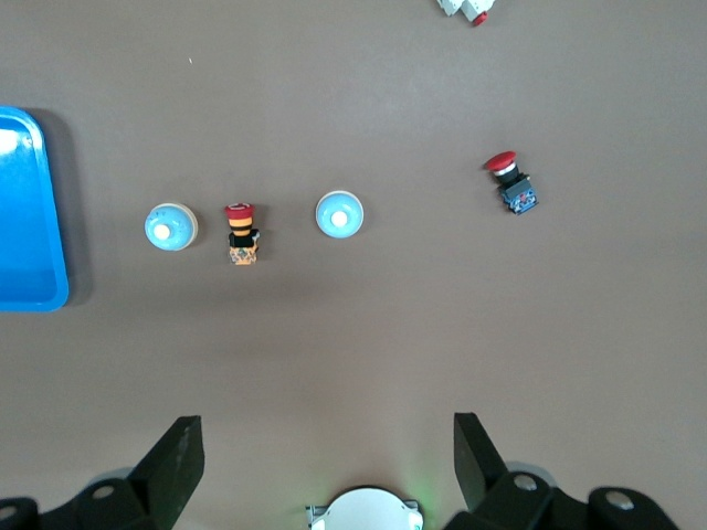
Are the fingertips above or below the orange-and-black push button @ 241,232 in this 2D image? Below
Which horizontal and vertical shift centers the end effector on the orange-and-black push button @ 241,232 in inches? Left by 5.3 inches, then up by 2.3 inches
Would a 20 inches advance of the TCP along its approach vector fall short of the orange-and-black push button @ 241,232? No
